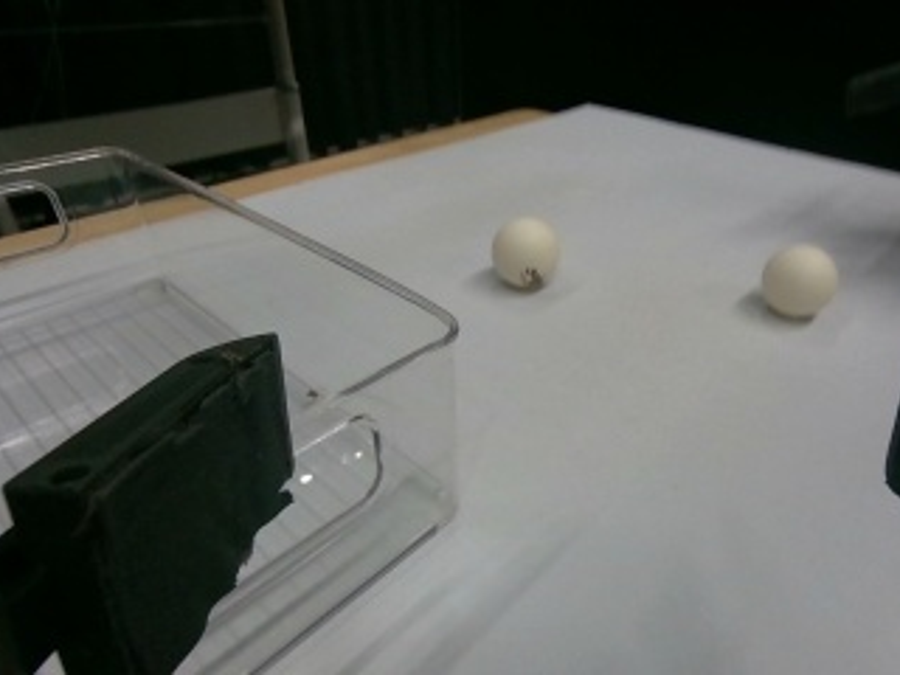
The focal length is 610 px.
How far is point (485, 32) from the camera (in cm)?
151.1
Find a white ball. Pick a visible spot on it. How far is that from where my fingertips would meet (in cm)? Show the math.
Where the fingertips would meet: pixel (583, 378), depth: about 11.4 cm
White ball: pixel (797, 271), depth: about 32.9 cm
Forward = object depth - fingertip depth = 32.9 - 11.4 = 21.5 cm
Right of the fingertips: about 13.4 cm
Down from the fingertips: about -4.4 cm
Total distance = sqrt(forward^2 + right^2 + down^2) = sqrt(21.5^2 + 13.4^2 + (-4.4)^2) = 25.7 cm
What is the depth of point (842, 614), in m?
0.20
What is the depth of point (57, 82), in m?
1.22
